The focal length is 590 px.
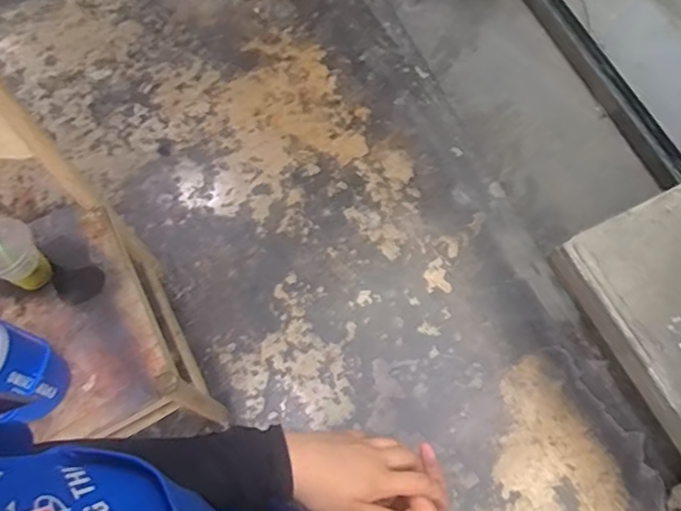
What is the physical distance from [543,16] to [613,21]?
237 millimetres

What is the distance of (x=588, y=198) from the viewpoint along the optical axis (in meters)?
1.700

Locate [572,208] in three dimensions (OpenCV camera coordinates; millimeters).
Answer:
(670, -137, 1691)

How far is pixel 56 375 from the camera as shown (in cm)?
103.5

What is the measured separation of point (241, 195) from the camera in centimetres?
176.3

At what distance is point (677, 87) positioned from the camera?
178.2 cm

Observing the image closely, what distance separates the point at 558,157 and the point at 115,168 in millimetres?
1367

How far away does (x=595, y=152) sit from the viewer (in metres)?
1.816

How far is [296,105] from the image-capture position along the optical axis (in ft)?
6.250

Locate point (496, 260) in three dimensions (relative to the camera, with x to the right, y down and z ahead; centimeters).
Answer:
(43.8, 1.5, 165.0)

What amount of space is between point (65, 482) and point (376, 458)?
0.297 metres

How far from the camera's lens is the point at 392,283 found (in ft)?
5.436

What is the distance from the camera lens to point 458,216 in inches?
67.75

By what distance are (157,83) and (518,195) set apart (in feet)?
3.880

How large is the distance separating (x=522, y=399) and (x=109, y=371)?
3.257 ft

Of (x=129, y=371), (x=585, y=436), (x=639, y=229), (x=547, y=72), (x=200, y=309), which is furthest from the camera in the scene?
(x=547, y=72)

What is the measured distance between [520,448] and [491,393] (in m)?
0.149

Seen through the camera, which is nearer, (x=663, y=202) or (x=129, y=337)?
(x=129, y=337)

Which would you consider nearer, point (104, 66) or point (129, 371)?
point (129, 371)

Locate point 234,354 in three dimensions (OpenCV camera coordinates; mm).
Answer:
(-278, 262, 1572)

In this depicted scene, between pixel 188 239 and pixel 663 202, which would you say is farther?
pixel 188 239

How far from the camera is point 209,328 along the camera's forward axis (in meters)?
1.603

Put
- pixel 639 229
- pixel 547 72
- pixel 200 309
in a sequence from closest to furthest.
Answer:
pixel 639 229, pixel 200 309, pixel 547 72
